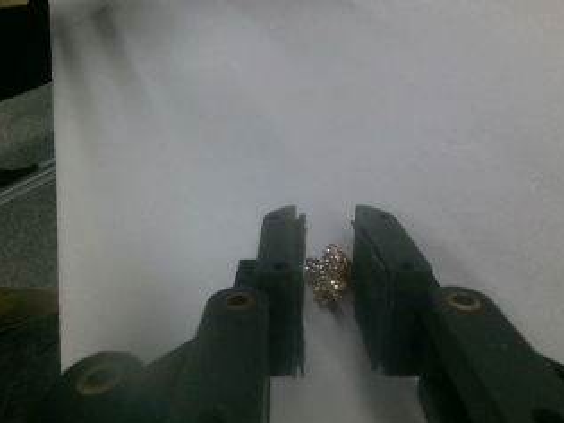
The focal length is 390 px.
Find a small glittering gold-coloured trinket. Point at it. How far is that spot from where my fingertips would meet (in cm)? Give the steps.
Where the fingertips would meet: pixel (322, 237), depth ≈ 11.2 cm
Small glittering gold-coloured trinket: pixel (326, 273), depth ≈ 9.4 cm
Forward = object depth - fingertip depth = 9.4 - 11.2 = -1.8 cm
Right of the fingertips ≈ 0.0 cm
Down from the fingertips ≈ 0.8 cm
Total distance = √(forward² + right² + down²) = √((-1.8)² + 0.0² + 0.8²) = 2.0 cm
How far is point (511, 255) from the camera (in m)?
0.11
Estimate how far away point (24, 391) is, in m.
0.24
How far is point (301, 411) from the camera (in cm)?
9.8
